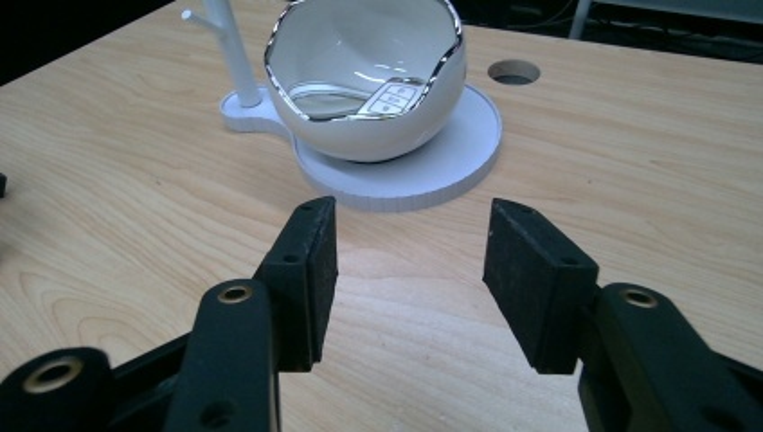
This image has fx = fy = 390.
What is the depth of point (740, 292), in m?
0.21
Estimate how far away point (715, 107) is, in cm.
31.8
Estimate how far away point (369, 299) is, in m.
0.23
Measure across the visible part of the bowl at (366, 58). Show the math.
Actual span ≈ 12.2 cm
Edges: (269, 81), (463, 81)
Span in the image = 463 − 269 = 194 px
